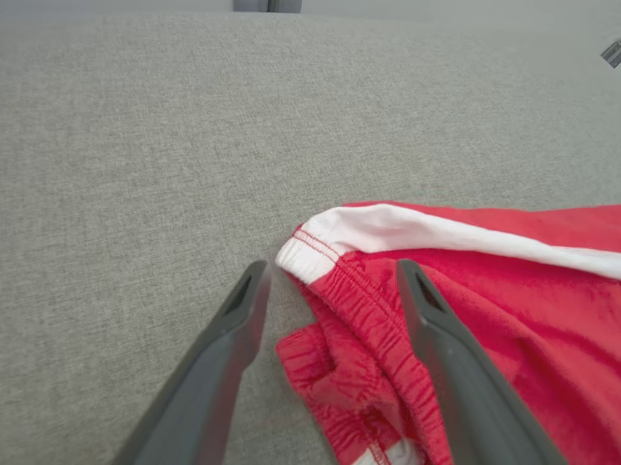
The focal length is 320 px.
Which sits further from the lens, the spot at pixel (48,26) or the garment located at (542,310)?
spot at pixel (48,26)
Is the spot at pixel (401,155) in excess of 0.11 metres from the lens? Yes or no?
yes
